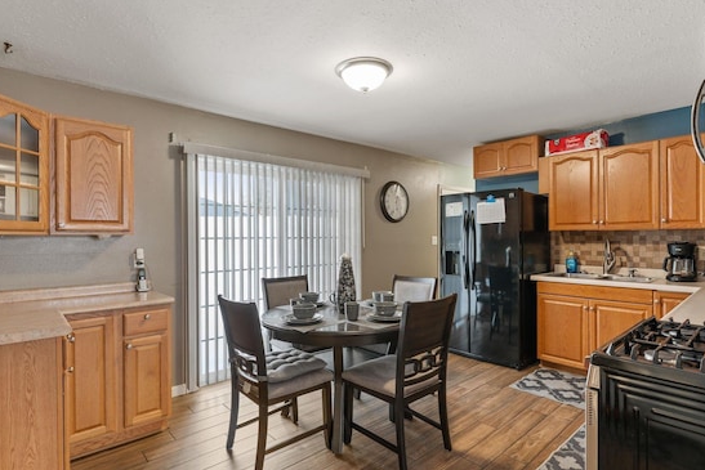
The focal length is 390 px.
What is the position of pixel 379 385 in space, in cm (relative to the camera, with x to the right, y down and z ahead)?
(15, 82, 207)

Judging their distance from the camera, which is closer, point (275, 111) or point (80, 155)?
point (80, 155)

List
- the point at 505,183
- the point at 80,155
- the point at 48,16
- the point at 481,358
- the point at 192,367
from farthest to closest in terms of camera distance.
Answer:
the point at 505,183
the point at 481,358
the point at 192,367
the point at 80,155
the point at 48,16

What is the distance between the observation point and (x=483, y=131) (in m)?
3.99

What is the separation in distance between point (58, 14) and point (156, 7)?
0.52m

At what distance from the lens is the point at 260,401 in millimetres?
1983

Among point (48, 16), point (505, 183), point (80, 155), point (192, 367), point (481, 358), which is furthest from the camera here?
point (505, 183)

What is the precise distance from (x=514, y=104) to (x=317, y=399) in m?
2.86

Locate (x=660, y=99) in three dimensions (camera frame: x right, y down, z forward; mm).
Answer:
(2466, -1079, 3074)

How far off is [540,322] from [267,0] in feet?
11.1

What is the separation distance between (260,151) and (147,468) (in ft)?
8.51

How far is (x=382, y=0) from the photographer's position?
1.85 metres

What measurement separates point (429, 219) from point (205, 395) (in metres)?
3.58

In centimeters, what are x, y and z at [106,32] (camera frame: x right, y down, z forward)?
(-131, -107, 215)

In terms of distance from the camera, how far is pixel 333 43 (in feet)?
7.34

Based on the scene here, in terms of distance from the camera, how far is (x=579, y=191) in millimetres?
3619

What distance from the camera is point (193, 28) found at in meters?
2.10

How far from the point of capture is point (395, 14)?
1964 mm

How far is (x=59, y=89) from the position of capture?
2.71m

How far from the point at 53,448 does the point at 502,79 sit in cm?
326

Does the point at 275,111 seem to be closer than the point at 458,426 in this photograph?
No

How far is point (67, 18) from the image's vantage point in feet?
6.65

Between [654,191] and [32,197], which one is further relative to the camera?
[654,191]
